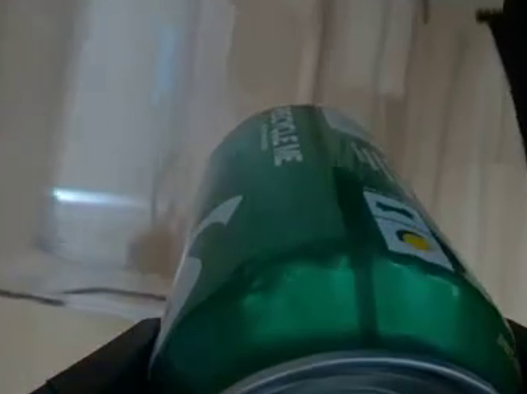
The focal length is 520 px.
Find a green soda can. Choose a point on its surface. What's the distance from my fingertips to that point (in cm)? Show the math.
Where the fingertips would meet: at (315, 339), depth ≈ 10.9 cm
Green soda can: at (336, 369), depth ≈ 6.9 cm
Forward = object depth - fingertip depth = 6.9 - 10.9 = -4.0 cm
Right of the fingertips ≈ -0.1 cm
Down from the fingertips ≈ -0.3 cm
Total distance = √(forward² + right² + down²) = √((-4.0)² + (-0.1)² + (-0.3)²) = 4.0 cm
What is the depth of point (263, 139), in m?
0.127
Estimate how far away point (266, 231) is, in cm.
8.6
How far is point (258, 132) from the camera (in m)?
0.132
